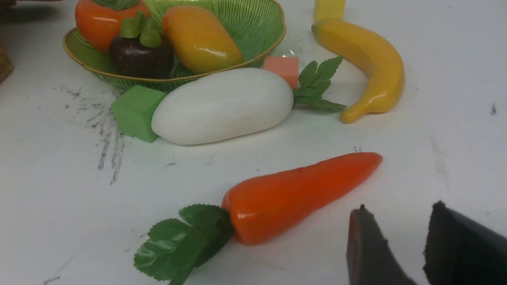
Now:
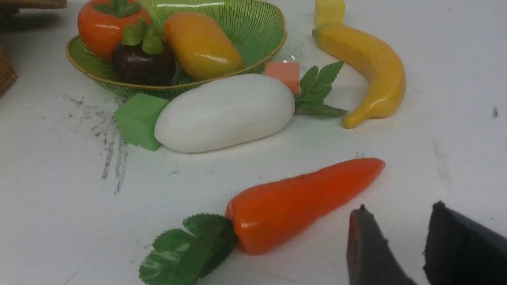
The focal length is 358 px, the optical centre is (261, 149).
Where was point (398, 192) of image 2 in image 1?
[395, 187]
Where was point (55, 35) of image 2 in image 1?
[53, 27]
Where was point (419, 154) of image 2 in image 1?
[417, 149]
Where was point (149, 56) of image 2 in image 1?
[147, 48]
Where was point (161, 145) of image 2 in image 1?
[157, 137]
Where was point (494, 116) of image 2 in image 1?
[492, 113]
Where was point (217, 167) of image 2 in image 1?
[214, 160]
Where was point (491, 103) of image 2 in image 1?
[490, 100]
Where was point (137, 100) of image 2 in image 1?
[134, 92]
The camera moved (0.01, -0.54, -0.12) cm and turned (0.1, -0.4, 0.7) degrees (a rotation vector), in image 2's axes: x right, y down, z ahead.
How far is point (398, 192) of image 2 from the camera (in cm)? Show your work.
Same point in image 1: (395, 187)
Lens distortion: small
Without the rotation = (395, 187) rotated by (-0.1, 0.4, -0.7) degrees = (398, 186)
Disparity in y = 186 - 192 = -6 px, too small to triangulate
Depth by eye ≈ 27.9 cm
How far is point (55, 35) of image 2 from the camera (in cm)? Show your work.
Same point in image 1: (53, 27)
Lens distortion: small
Without the rotation = (53, 27) rotated by (-0.1, 0.4, -0.7) degrees = (55, 31)
Disparity in y = 31 - 35 = -4 px, too small to triangulate
Depth by eye ≈ 51.8 cm
